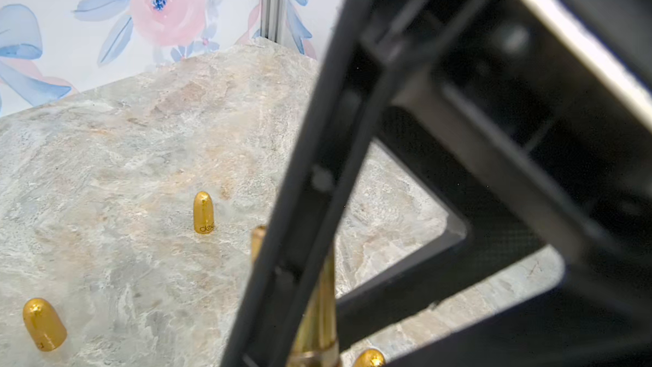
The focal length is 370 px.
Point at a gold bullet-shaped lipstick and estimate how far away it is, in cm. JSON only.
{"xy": [203, 202], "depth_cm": 34.1}
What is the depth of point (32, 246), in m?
0.323
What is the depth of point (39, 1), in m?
0.452
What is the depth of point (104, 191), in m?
0.383
